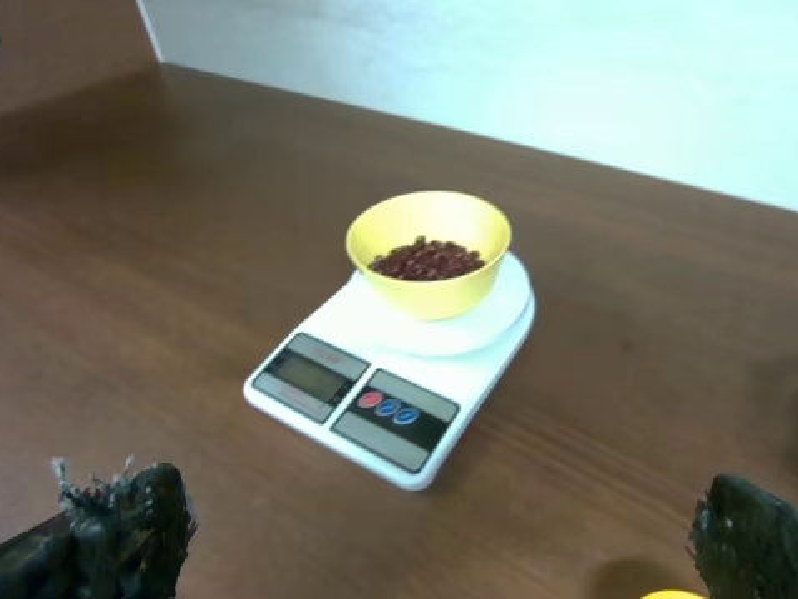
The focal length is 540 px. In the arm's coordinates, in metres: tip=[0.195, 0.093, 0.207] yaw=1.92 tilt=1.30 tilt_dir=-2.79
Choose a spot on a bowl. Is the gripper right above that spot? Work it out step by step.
Bowl: pixel (456, 217)
Going straight down, the gripper lands: below the image
Offset right in the image ≈ 0.000 m
Offset up in the image ≈ 0.331 m
Image right, in the arm's axes = (cos(yaw), sin(yaw)) = (cos(1.92), sin(1.92)) = (-0.342, 0.940)
Image up, in the arm's axes = (-sin(yaw), cos(yaw)) = (-0.940, -0.342)
Move = offset right * image right + offset up * image up = 0.000 * (-0.342, 0.940) + 0.331 * (-0.940, -0.342) = (-0.311, -0.113) m
New position = tip + move = (0.195, 0.093) + (-0.311, -0.113) = (-0.116, -0.020) m
Length of the move = sqrt((-0.311)^2 + (-0.113)^2) = 0.331 m
Lined up (within 0.02 m)? 0.331 >= 0.02, so no
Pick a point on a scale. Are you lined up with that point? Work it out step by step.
Scale: pixel (378, 380)
Going straight down, the gripper lands: below the image
Offset right in the image ≈ -0.054 m
Offset up in the image ≈ 0.200 m
Image right, in the arm's axes = (cos(yaw), sin(yaw)) = (cos(1.92), sin(1.92)) = (-0.342, 0.940)
Image up, in the arm's axes = (-sin(yaw), cos(yaw)) = (-0.940, -0.342)
Move = offset right * image right + offset up * image up = -0.054 * (-0.342, 0.940) + 0.200 * (-0.940, -0.342) = (-0.170, -0.119) m
New position = tip + move = (0.195, 0.093) + (-0.170, -0.119) = (0.025, -0.026) m
Length of the move = sqrt((-0.170)^2 + (-0.119)^2) = 0.208 m
Lined up (within 0.02 m)? 0.208 >= 0.02, so no
